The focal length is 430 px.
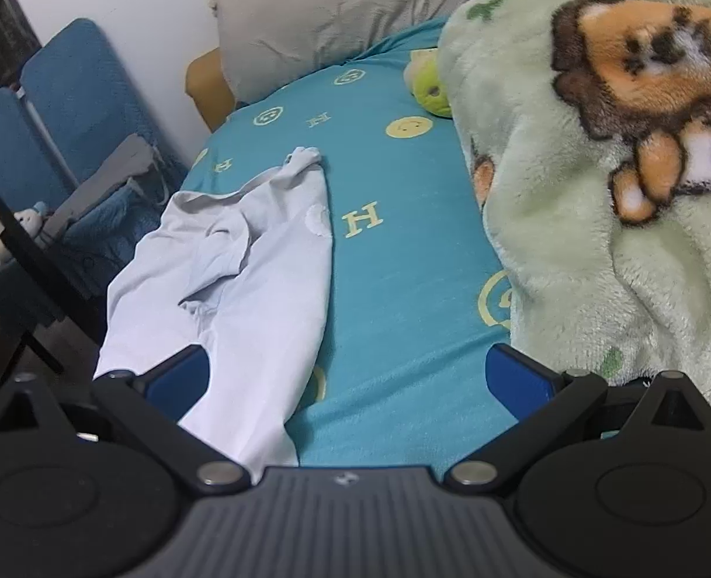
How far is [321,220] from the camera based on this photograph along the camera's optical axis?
1.565 ft

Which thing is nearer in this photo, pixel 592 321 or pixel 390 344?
pixel 592 321

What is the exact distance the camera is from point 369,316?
36.4cm

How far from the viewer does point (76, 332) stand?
144.8cm

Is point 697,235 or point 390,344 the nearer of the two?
point 697,235

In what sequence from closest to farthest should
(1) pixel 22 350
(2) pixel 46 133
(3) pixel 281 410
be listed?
(3) pixel 281 410 → (2) pixel 46 133 → (1) pixel 22 350

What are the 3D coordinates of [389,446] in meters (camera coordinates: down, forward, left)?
(0.103, 0.272, -0.022)

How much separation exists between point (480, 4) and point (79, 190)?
127.0 centimetres

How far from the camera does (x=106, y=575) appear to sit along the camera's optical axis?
3.6cm

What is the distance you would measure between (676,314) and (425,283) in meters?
0.217

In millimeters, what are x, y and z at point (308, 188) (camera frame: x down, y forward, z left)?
(-126, 535, 60)

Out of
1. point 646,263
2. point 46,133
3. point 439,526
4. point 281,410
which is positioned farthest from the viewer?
point 46,133

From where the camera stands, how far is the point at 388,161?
544mm

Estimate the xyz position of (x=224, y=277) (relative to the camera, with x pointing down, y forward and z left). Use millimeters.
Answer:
(-11, 467, 145)

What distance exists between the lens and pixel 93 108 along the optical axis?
113.2 cm

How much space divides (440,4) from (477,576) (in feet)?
3.595

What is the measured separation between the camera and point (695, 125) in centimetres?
17.6

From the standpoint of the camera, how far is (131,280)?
22.40 inches

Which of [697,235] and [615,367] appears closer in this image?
[697,235]

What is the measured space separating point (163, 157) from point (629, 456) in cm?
139.4

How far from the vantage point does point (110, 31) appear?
3.373ft

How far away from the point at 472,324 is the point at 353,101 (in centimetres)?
58.5

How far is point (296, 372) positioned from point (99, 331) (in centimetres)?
81.9
